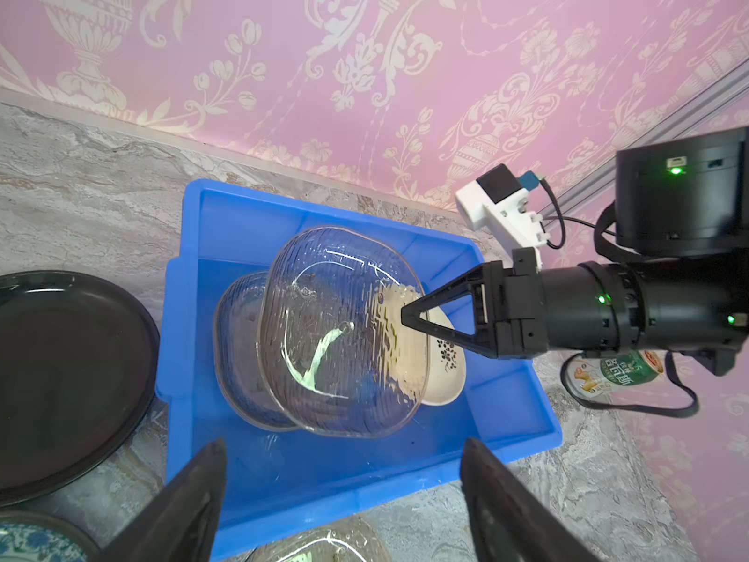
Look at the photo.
If a spotlight crossed the photo starting at the left edge, would it light the teal-patterned plate at pixel (5, 535) after or before lighting the centre?
[A] before
[B] after
Answer:
A
For a grab at the centre of this view, which way would the grab be too far relative to the teal-patterned plate at pixel (5, 535), left or right?
[A] left
[B] right
Answer:
B
